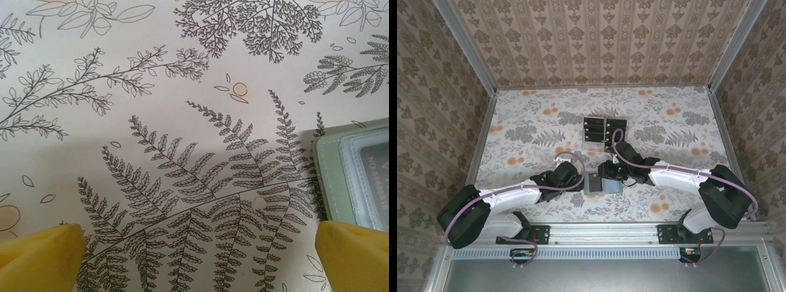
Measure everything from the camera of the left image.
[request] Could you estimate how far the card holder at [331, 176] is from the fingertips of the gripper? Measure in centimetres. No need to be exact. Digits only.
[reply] 7
